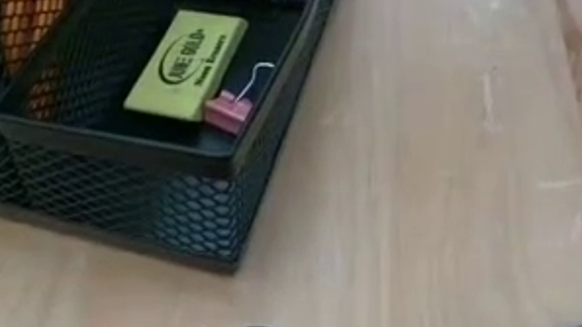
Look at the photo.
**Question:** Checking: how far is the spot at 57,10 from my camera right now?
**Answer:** About 160 millimeters.

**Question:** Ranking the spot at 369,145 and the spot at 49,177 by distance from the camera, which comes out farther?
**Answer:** The spot at 369,145.

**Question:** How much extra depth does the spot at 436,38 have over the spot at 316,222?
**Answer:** About 50 millimeters.

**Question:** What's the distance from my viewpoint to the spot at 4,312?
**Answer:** About 138 millimeters.

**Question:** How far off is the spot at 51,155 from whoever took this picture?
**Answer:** About 144 millimeters.

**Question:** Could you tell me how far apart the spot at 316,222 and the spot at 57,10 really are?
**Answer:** About 85 millimeters.

